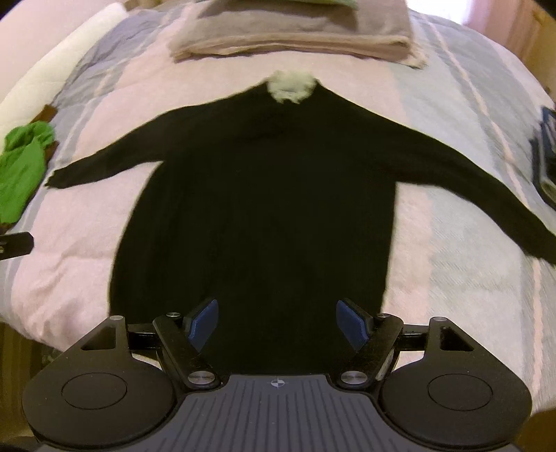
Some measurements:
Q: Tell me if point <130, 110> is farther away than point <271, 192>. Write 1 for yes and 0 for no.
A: 1
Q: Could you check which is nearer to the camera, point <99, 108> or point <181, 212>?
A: Point <181, 212>.
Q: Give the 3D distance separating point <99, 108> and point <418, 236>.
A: ~87.8 cm.
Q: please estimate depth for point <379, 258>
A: ~32.4 cm.
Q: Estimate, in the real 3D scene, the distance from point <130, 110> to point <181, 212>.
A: ~40.6 cm.
